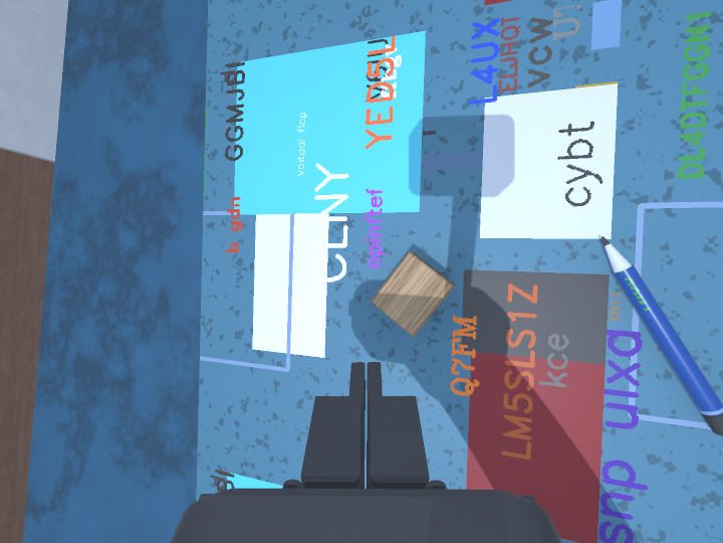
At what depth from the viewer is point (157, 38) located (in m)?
0.301

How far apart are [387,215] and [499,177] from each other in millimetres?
77

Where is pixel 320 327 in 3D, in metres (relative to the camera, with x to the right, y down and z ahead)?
(-0.031, 0.042, 0.254)

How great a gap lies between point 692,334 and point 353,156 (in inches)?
9.16

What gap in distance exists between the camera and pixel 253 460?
0.891 ft

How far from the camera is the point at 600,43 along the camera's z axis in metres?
0.200

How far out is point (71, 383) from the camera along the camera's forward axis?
1.099 feet

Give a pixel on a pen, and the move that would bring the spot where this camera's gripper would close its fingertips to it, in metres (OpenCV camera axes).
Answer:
[667, 339], offset (0.165, -0.005, 0.048)

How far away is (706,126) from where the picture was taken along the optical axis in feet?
0.610

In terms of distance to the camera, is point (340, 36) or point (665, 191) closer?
point (665, 191)

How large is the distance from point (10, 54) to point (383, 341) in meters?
1.504

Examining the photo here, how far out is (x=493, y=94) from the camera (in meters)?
0.218

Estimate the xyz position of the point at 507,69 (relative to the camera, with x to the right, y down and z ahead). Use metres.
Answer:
(0.094, -0.129, 0.215)

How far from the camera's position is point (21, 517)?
135.4cm

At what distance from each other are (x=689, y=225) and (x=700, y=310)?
1.87 inches

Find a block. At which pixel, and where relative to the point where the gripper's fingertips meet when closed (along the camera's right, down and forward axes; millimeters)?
[413, 293], offset (30, -29, 70)

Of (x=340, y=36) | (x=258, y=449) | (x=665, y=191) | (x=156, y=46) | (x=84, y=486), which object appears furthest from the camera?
(x=84, y=486)

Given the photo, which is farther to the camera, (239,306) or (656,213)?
(239,306)

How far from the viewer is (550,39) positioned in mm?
208
